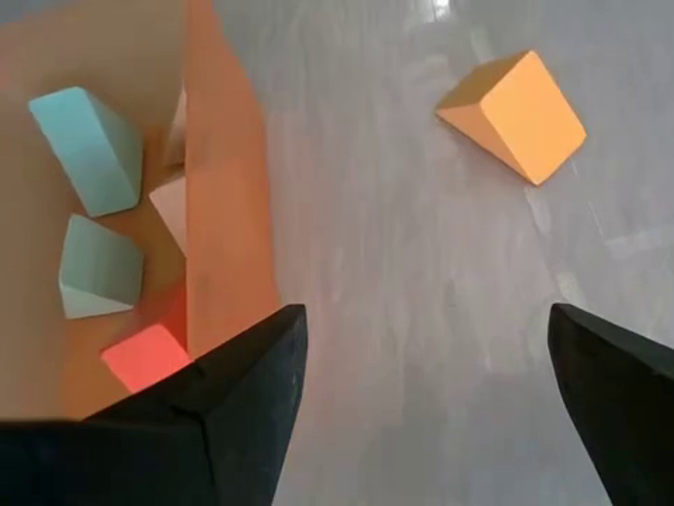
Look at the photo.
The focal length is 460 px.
How far does pixel <24, 186> lie from the point of view of this shot? Answer: 22.9cm
Which of these two is further from the camera: pixel <489, 350>, pixel <396, 54>? Answer: Pixel <396, 54>
Verify: pixel <243, 485> has smaller depth from the camera than pixel <583, 298>. (Y/N) Answer: Y
Tell me the distance from the viewpoint to pixel <298, 120>. Answer: 22.5cm
From the camera, how far is pixel <509, 390>? Answer: 15.4cm
